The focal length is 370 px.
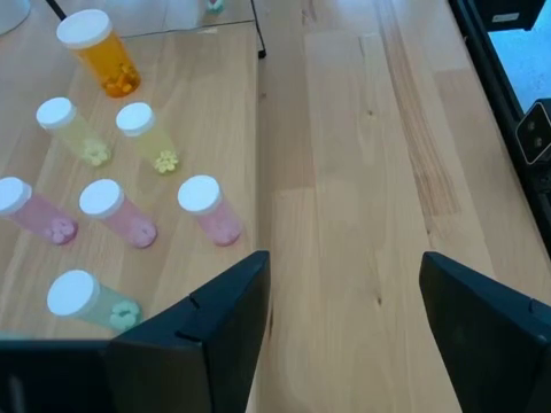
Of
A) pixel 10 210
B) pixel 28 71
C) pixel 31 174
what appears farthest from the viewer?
pixel 28 71

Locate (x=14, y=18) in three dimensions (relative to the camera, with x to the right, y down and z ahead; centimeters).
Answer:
(-36.3, -26.2, 55.5)

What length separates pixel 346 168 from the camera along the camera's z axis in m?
0.358

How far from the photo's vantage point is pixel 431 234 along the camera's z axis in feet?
1.022

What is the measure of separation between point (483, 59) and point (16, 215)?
1.530ft

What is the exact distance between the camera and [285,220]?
34.1 cm

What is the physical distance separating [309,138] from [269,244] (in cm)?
12.3

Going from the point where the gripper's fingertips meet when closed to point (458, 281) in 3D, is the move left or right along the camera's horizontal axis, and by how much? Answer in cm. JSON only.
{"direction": "right", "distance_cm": 2.1}

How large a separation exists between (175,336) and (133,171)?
0.988 feet

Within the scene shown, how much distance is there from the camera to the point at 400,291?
292mm

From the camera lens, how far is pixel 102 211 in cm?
24.8

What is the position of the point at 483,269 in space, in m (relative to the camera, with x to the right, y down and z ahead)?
(0.172, 0.052, 0.290)

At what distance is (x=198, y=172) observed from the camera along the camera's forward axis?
32.5 centimetres

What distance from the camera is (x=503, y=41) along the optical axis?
4.941 feet

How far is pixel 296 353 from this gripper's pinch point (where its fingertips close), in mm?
198

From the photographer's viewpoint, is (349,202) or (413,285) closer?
(413,285)

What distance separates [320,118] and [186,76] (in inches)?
5.64

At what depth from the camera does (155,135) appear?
0.300m

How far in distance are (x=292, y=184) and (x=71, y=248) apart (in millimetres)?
193

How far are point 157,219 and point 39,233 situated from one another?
0.087 m

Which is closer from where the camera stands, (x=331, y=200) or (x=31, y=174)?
(x=331, y=200)

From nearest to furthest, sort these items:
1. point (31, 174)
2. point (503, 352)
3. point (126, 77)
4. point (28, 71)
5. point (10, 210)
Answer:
point (503, 352) → point (10, 210) → point (126, 77) → point (31, 174) → point (28, 71)

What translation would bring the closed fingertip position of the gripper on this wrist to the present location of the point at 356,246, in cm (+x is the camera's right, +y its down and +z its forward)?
(5.0, 1.4, 20.9)

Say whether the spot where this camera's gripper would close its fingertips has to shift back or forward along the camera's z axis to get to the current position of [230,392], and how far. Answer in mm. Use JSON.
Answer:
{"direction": "back", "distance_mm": 33}

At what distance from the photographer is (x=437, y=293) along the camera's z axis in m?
0.091

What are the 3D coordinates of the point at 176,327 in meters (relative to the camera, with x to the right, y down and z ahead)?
(-0.017, 0.021, 0.065)

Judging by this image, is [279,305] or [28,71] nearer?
[279,305]
